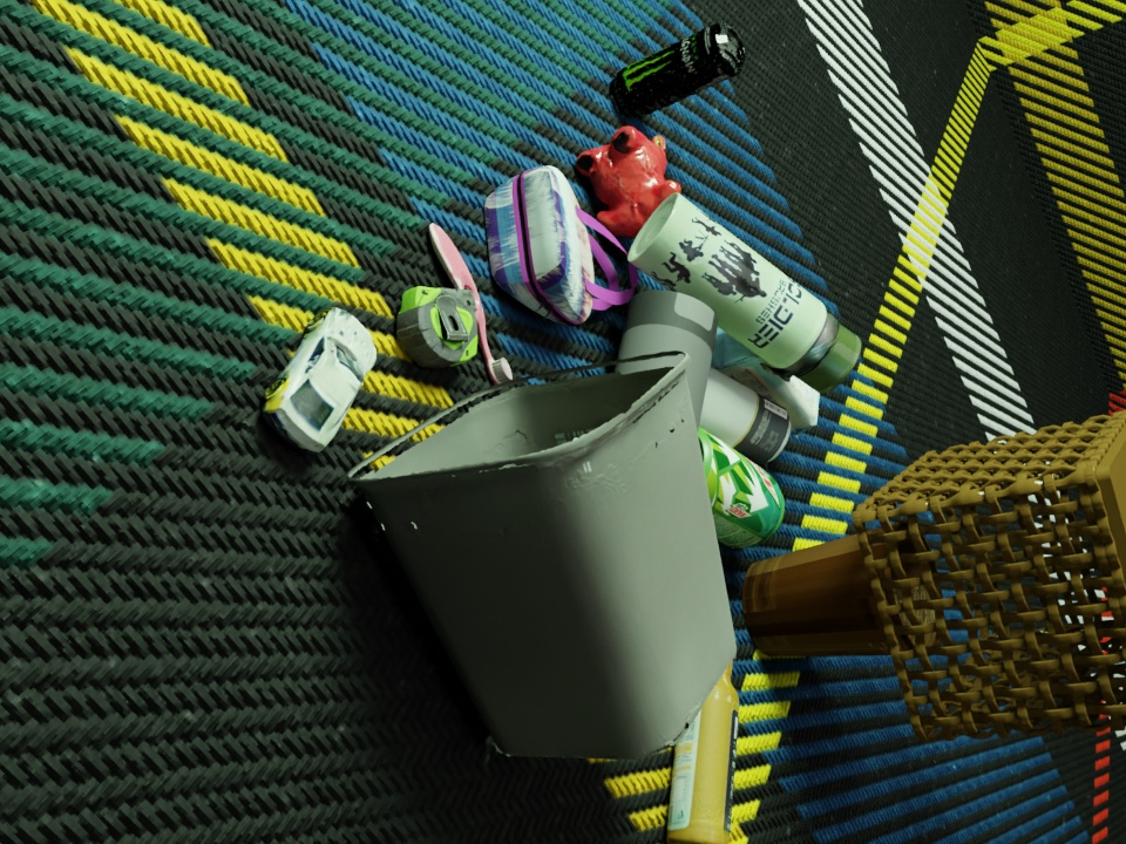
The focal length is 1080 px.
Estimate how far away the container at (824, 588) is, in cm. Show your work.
Edges: (742, 599), (873, 599)
True size parallel to the image plane ≈ 13.3 cm
Size in the image = 873 − 742 = 131 px
Distance from the camera = focal length × true size ÷ size in the image = 1080 × 13.3 ÷ 131 = 109.6 cm
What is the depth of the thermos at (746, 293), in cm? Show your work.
Edges: (646, 221), (848, 373)
True size parallel to the image plane ≈ 23.4 cm
Size in the image = √((848 − 646)² + (373 − 221)²) = 253 px
Distance from the camera = focal length × true size ÷ size in the image = 1080 × 23.4 ÷ 253 = 99.9 cm
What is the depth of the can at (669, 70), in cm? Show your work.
Edges: (611, 101), (743, 40)
True size parallel to the image plane ≈ 14.4 cm
Size in the image = √((743 − 611)² + (101 − 40)²) = 145 px
Distance from the camera = focal length × true size ÷ size in the image = 1080 × 14.4 ÷ 145 = 107.3 cm
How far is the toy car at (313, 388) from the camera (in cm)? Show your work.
Edges: (360, 321), (285, 437)
True size parallel to the image plane ≈ 8.9 cm
Size in the image = √((360 − 285)² + (437 − 321)²) = 138 px
Distance from the camera = focal length × true size ÷ size in the image = 1080 × 8.9 ÷ 138 = 69.7 cm
